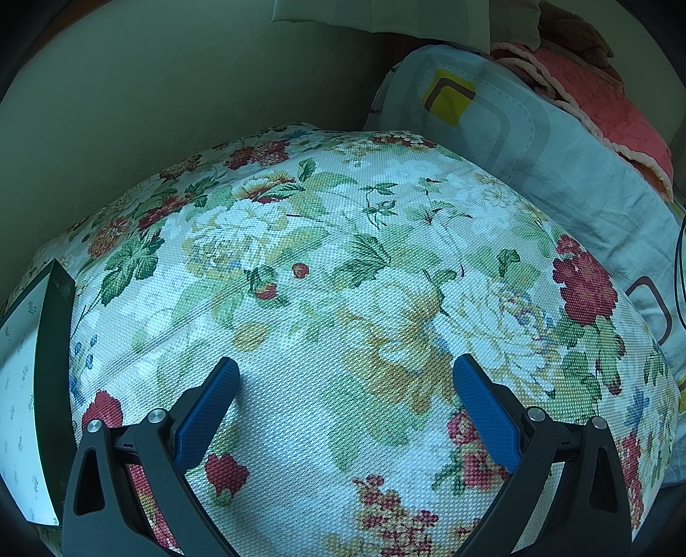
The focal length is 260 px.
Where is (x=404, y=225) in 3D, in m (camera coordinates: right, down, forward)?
(0.038, -0.041, 0.166)

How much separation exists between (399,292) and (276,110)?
411 millimetres

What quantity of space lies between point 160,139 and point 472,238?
0.438 meters

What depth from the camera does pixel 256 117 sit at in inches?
13.98

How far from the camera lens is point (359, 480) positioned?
83 millimetres

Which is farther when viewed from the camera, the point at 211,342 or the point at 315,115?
the point at 315,115

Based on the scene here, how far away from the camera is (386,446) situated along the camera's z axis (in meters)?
0.092

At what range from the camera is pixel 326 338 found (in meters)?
0.121

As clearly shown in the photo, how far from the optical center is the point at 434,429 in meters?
0.095

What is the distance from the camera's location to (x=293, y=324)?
4.95 inches

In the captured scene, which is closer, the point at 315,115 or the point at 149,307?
the point at 149,307

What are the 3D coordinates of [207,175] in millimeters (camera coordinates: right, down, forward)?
(-165, -134, 261)

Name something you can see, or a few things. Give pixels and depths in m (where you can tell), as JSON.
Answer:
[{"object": "pink quilt", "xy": [600, 99]}, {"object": "dark-edged box", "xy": [47, 364]}, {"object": "blue patterned pillow", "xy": [515, 129], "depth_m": 0.234}, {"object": "pale wall", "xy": [172, 86]}]

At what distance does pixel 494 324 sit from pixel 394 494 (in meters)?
0.096

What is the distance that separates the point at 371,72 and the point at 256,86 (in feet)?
0.777

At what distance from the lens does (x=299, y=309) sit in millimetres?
130

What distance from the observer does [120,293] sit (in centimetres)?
13.8
